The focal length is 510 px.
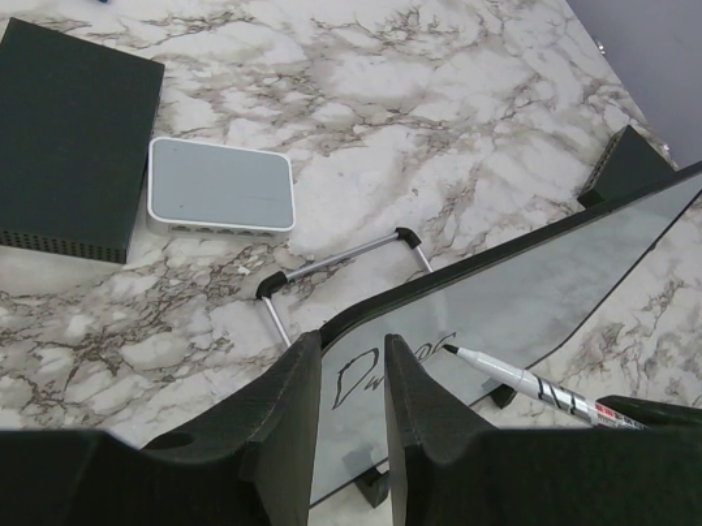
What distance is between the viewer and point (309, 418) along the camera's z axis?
0.395 feet

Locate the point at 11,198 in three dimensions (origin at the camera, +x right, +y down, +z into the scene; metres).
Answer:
(-0.201, -0.038, 0.310)

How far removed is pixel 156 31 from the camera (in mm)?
436

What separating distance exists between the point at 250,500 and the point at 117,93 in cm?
37.0

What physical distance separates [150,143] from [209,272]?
0.099 metres

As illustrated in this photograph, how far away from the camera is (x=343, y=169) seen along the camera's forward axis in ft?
1.489

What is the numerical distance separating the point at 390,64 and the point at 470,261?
40.9 centimetres

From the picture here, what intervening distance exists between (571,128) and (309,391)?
2.016 feet

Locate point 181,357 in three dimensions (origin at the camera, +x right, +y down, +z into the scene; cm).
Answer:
(-11.0, 6.2, 33.5)

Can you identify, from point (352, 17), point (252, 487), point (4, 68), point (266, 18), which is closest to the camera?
point (252, 487)

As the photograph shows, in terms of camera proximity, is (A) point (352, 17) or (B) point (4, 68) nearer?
(B) point (4, 68)

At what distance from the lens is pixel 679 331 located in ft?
1.807

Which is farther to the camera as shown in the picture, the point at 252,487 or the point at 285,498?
the point at 285,498

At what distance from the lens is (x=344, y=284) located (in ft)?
1.332

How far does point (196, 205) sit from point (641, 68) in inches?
27.47

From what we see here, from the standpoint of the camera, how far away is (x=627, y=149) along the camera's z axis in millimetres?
613

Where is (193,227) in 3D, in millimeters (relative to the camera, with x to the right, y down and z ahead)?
(-109, -25, 360)

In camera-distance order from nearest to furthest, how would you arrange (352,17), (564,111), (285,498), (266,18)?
(285,498) < (266,18) < (352,17) < (564,111)

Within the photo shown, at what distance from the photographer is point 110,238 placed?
12.78 inches

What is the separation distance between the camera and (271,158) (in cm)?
40.2

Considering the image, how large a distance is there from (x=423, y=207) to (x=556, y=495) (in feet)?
1.482

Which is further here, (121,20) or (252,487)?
(121,20)

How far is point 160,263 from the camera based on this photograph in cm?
35.5
